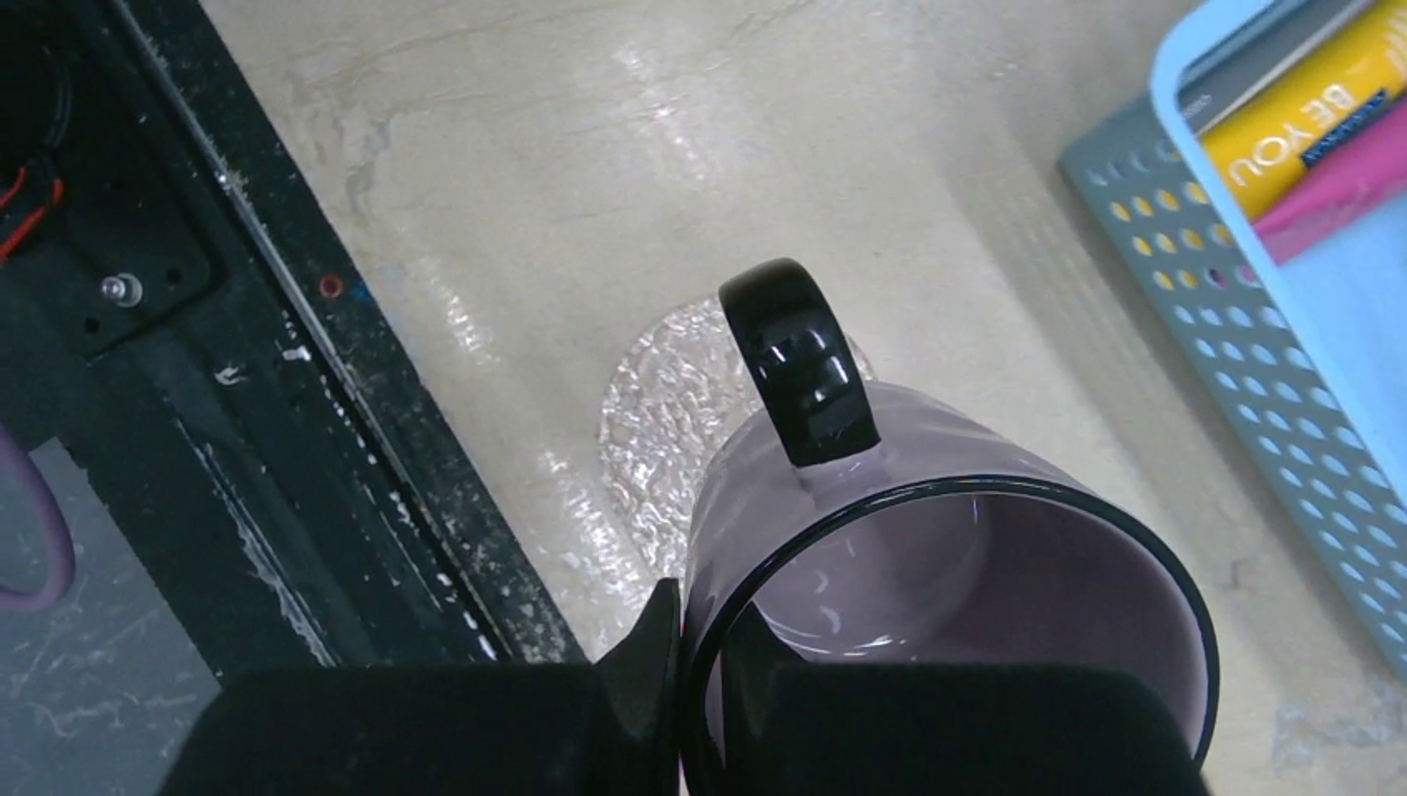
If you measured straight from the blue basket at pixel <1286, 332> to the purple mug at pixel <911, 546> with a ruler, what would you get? ~0.139 meters
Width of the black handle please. The black handle: about 0.015 meters.
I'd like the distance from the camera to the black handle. About 0.109 meters.
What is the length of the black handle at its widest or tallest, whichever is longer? It's 0.034 meters long.
